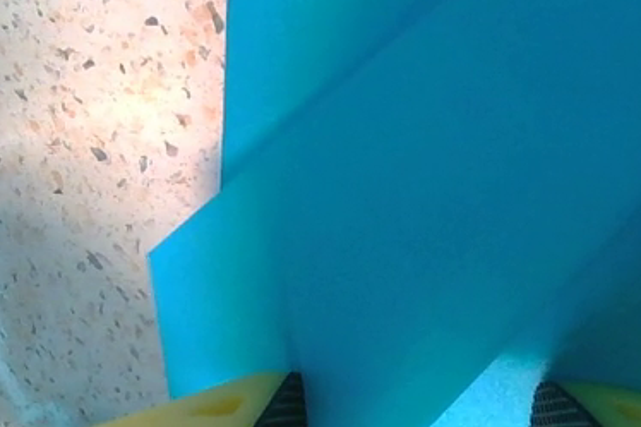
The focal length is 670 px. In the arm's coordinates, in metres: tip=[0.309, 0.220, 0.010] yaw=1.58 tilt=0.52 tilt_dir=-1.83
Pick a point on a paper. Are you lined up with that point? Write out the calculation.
Paper: at (556, 132)
Spot straight below the gripper: (430, 405)
Error right in the picture ≈ 0.016 m
Error up in the picture ≈ 0.041 m
Picture right, in the arm's axes = (cos(yaw), sin(yaw)) = (cos(1.58), sin(1.58)) = (-0.009, 1.000)
Picture up, in the arm's axes = (-sin(yaw), cos(yaw)) = (-1.000, -0.009)
Move = error right * picture right + error up * picture up = 0.016 * (-0.009, 1.000) + 0.041 * (-1.000, -0.009) = (-0.041, 0.016) m
Goal = tip + move = (0.309, 0.220) + (-0.041, 0.016) = (0.268, 0.236) m
Distance to move = sqrt((-0.041)^2 + 0.016^2) = 0.044 m
Lined up (within 0.02 m)? 0.044 >= 0.02, so no
